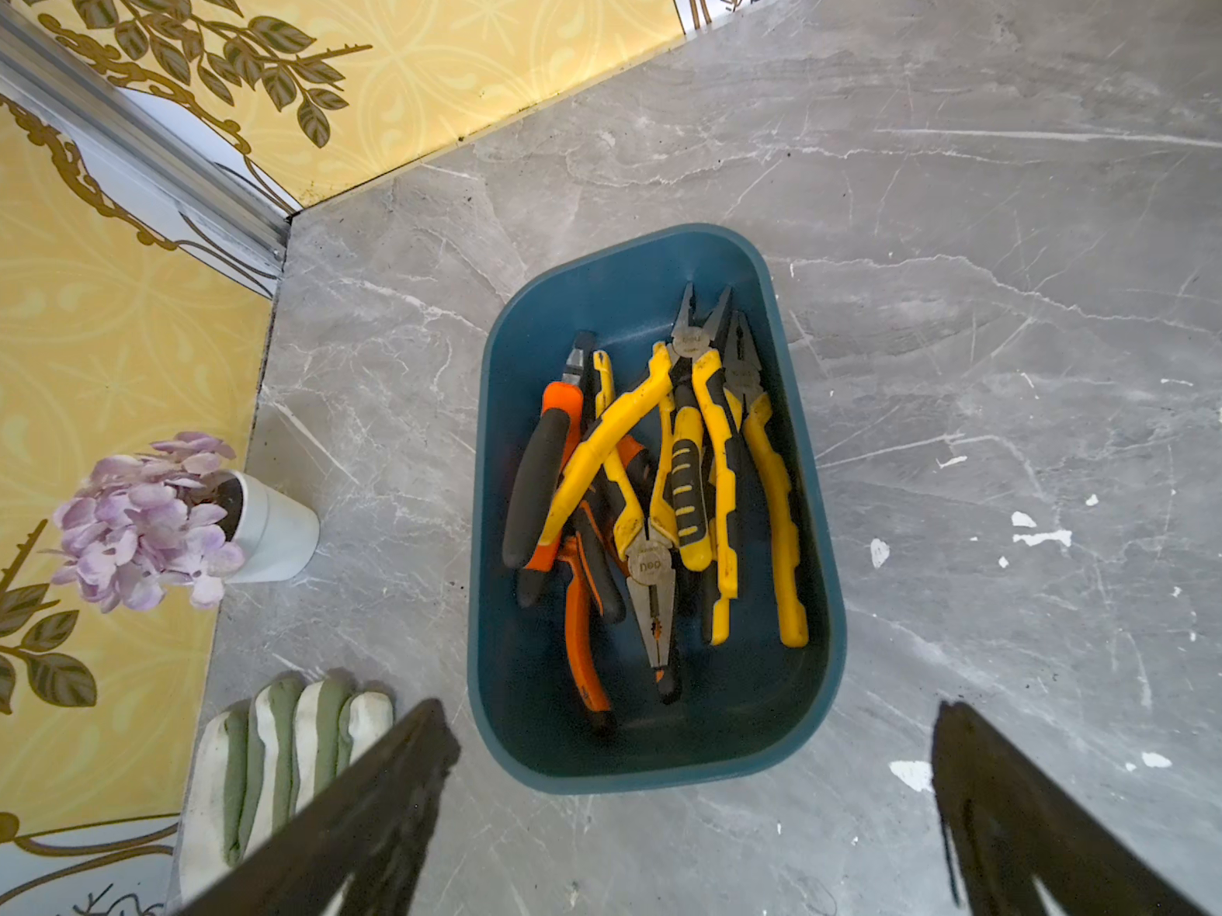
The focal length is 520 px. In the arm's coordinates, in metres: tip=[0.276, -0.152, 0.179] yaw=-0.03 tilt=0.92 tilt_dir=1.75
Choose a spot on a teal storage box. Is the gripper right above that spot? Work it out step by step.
Teal storage box: at (662, 778)
Going straight down, the gripper lands at: (779, 701)
Error right in the image ≈ -0.038 m
Error up in the image ≈ -0.022 m
Image right, in the arm's axes = (cos(yaw), sin(yaw)) = (cos(-0.03), sin(-0.03)) = (1.000, -0.030)
Image up, in the arm's axes = (-sin(yaw), cos(yaw)) = (0.030, 1.000)
Move = error right × image right + error up × image up = -0.038 × (1.000, -0.030) + (-0.022) × (0.030, 1.000) = (-0.039, -0.021) m
New position = tip + move = (0.276, -0.152) + (-0.039, -0.021) = (0.237, -0.173) m
Length of the move = √((-0.039)² + (-0.021)²) = 0.044 m
Lined up (within 0.02 m)? 0.044 ≥ 0.02, so no
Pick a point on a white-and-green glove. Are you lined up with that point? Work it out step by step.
White-and-green glove: at (288, 759)
Going straight down, the gripper lands at: (779, 701)
Error right in the image ≈ -0.288 m
Error up in the image ≈ -0.029 m
Image right, in the arm's axes = (cos(yaw), sin(yaw)) = (cos(-0.03), sin(-0.03)) = (1.000, -0.030)
Image up, in the arm's axes = (-sin(yaw), cos(yaw)) = (0.030, 1.000)
Move = error right × image right + error up × image up = -0.288 × (1.000, -0.030) + (-0.029) × (0.030, 1.000) = (-0.289, -0.020) m
New position = tip + move = (0.276, -0.152) + (-0.289, -0.020) = (-0.013, -0.172) m
Length of the move = √((-0.289)² + (-0.020)²) = 0.290 m
Lined up (within 0.02 m)? 0.290 ≥ 0.02, so no
